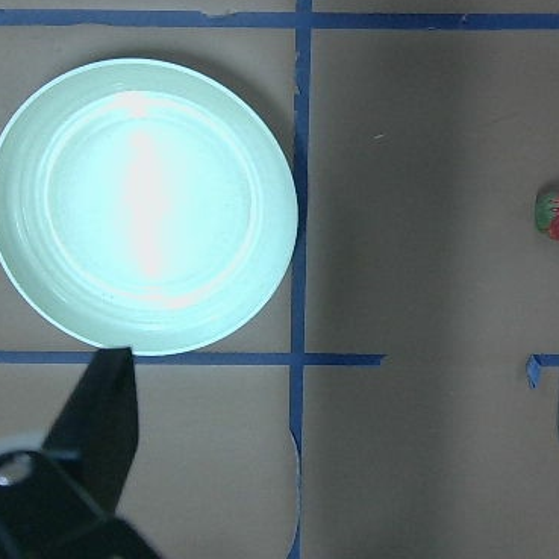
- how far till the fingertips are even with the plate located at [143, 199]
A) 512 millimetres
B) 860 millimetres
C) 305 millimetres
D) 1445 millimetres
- C
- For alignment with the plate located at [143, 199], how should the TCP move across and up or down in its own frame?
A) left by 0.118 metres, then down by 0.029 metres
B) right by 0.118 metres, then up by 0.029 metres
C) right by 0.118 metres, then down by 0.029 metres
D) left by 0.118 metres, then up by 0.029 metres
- A
